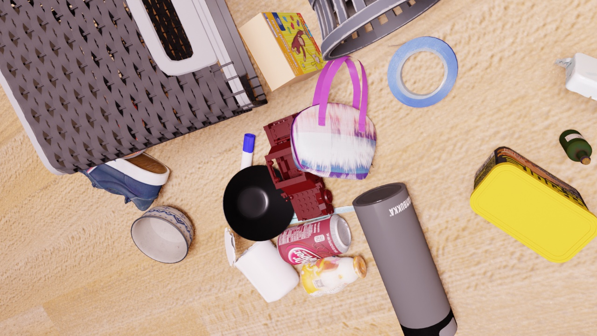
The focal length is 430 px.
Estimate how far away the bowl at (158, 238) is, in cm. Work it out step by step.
Endpoints: (130, 233), (193, 233)
True size: about 12.1 cm
Size in the image = 193 - 130 = 63 px
Distance = focal length * true size / size in the image = 430 * 12.1 / 63 = 82.6 cm
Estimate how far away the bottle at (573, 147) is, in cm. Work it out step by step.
Endpoints: (563, 131), (589, 163)
True size: about 4.8 cm
Size in the image = sqrt((589 - 563)^2 + (163 - 131)^2) = 41 px
Distance = focal length * true size / size in the image = 430 * 4.8 / 41 = 50.3 cm
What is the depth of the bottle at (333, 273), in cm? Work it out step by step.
Endpoints: (300, 281), (366, 267)
True size: about 11.2 cm
Size in the image = sqrt((366 - 300)^2 + (281 - 267)^2) = 67 px
Distance = focal length * true size / size in the image = 430 * 11.2 / 67 = 71.9 cm
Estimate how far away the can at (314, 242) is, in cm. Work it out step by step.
Endpoints: (278, 251), (350, 230)
True size: about 12.3 cm
Size in the image = sqrt((350 - 278)^2 + (251 - 230)^2) = 75 px
Distance = focal length * true size / size in the image = 430 * 12.3 / 75 = 70.5 cm
